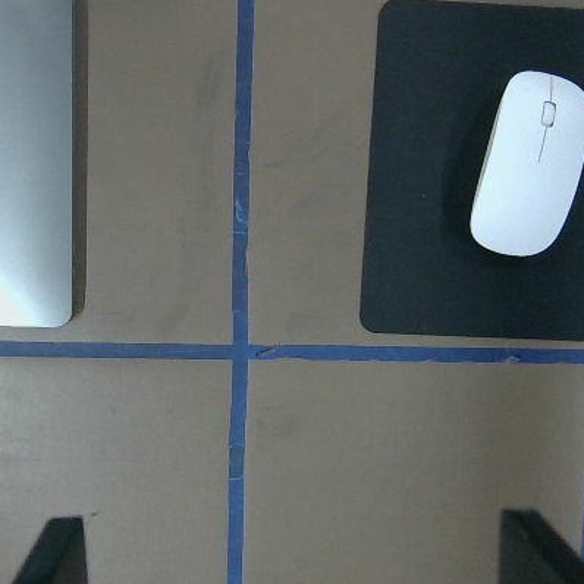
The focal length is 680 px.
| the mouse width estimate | 2 inches. |
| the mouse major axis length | 4 inches. |
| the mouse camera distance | 16 inches. |
